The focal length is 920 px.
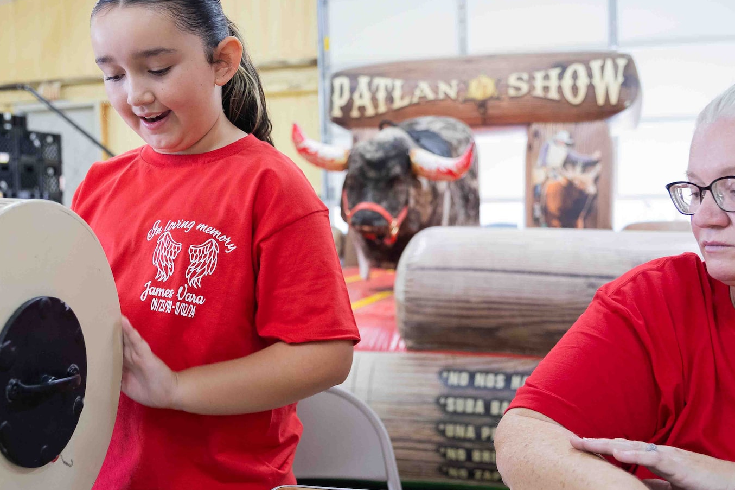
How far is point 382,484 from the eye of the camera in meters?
1.86

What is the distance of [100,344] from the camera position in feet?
2.80

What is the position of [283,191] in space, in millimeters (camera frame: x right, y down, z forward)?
(-111, -69, 1203)

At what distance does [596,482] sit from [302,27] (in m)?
10.2

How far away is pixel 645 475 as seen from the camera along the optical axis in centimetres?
112

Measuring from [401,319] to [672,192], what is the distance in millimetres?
1339

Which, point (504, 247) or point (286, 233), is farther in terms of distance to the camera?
point (504, 247)

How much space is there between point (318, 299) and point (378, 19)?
9.22m

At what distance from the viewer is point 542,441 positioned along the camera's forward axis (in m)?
1.05

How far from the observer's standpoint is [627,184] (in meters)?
9.36

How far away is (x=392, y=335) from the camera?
284 centimetres

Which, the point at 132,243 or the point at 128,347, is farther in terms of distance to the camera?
the point at 132,243

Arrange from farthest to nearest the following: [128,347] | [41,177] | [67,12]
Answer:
[67,12] → [41,177] → [128,347]

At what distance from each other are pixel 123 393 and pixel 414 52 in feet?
29.8

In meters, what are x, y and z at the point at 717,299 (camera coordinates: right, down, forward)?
(0.46, 0.07, 1.25)

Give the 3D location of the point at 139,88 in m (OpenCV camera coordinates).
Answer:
(-0.29, -0.20, 1.15)

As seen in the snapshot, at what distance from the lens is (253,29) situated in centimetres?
1095

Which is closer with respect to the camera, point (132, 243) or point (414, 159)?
point (132, 243)

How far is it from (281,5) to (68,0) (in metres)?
2.86

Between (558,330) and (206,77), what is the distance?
142cm

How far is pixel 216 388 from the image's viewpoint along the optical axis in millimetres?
1056

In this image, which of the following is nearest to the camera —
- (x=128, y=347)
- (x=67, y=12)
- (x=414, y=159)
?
(x=128, y=347)

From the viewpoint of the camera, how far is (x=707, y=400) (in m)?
1.17
